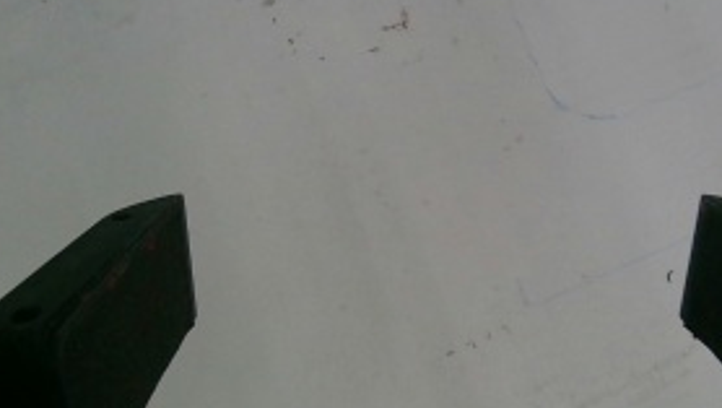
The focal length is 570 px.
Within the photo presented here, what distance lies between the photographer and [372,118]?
28.1cm

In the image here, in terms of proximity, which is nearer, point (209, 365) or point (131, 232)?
point (131, 232)

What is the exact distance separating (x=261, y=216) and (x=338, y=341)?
0.071m

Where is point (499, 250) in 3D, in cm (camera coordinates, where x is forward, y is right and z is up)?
(28.1, 7.0, -2.3)

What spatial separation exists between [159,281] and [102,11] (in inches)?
9.43

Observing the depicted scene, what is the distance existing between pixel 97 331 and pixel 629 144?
11.05 inches

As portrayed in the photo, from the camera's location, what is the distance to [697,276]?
91 mm

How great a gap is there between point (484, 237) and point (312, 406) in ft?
0.382

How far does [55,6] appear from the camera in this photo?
0.277m

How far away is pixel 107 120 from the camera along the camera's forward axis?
10.85 inches

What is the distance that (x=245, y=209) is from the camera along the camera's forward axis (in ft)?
0.907

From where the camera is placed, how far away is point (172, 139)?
10.89 inches

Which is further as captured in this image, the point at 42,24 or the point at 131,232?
the point at 42,24

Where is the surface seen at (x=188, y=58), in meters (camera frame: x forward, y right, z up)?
(0.278, -0.084, 0.072)

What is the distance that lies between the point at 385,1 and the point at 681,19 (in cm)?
16.0

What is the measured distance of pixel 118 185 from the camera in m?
0.275

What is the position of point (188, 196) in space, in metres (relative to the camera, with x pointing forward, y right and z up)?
(0.276, -0.083, 0.004)

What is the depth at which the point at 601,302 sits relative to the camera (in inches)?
11.11

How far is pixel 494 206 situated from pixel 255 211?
0.388ft

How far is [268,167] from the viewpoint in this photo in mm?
278

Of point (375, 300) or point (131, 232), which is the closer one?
point (131, 232)
